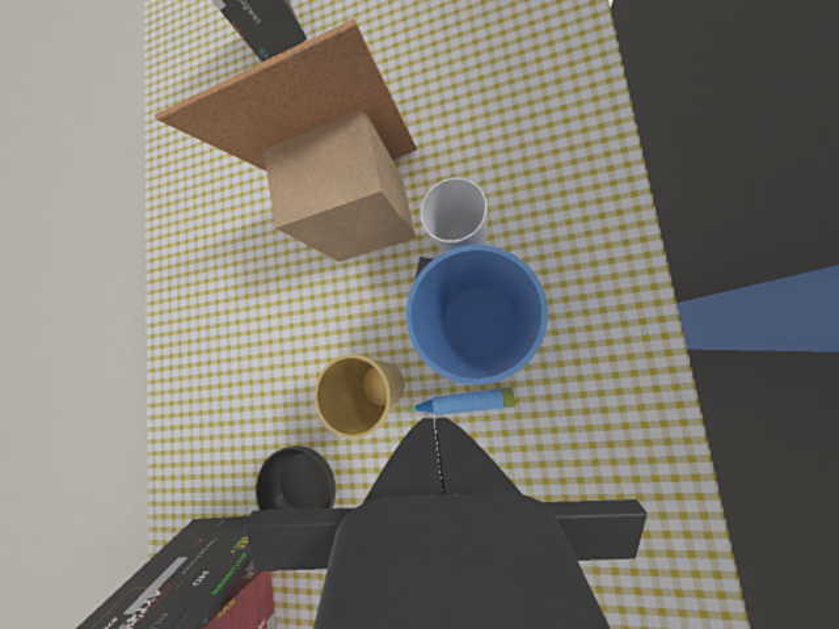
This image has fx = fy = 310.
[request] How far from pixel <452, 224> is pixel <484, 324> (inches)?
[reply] 4.5 in
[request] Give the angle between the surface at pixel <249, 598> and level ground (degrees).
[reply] 90°
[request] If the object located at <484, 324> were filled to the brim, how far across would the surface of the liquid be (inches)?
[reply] 3.9 in
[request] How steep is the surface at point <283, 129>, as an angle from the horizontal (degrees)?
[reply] 76°
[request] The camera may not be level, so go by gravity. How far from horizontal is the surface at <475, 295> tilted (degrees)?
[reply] 1°
